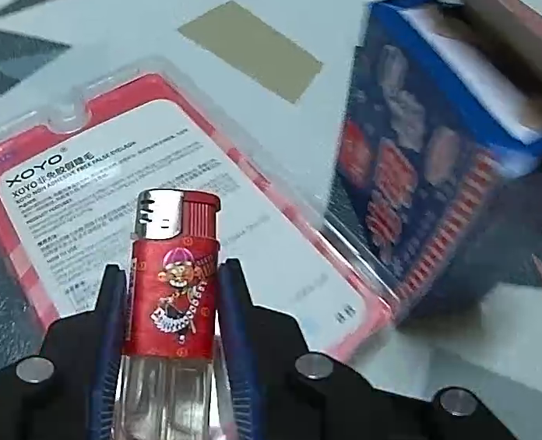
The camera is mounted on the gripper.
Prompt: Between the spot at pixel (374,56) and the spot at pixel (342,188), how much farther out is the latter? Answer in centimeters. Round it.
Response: 5

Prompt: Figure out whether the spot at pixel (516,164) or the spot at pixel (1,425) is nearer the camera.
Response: spot at pixel (1,425)

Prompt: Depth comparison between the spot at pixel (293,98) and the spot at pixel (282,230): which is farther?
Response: spot at pixel (293,98)

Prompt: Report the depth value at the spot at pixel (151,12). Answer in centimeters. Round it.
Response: 26

